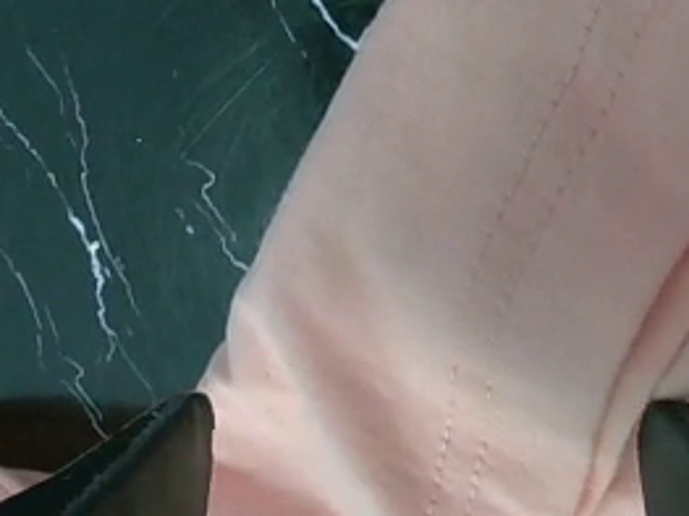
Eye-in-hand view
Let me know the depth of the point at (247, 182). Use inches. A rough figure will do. roughly 7 inches
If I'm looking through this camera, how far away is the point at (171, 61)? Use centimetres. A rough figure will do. roughly 19 centimetres
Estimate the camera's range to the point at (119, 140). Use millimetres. roughly 202 millimetres
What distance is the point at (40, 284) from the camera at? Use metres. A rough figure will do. roughly 0.23 metres
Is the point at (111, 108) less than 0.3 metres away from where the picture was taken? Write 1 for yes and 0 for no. 1
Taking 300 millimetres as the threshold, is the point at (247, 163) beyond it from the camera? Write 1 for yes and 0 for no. 0
